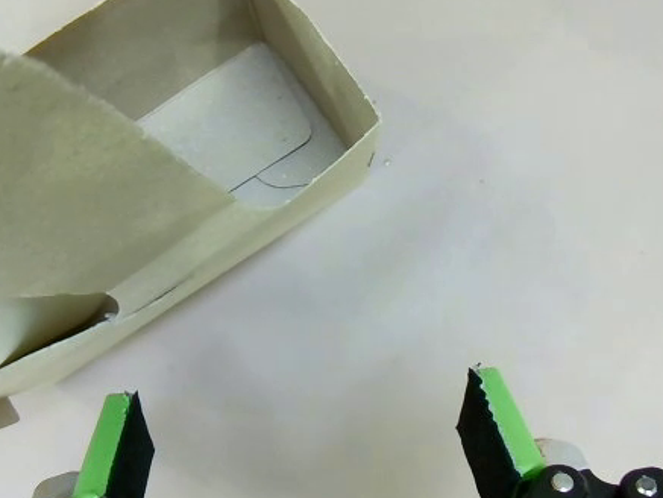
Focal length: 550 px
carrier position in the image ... (243, 146)
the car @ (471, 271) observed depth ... no car visible
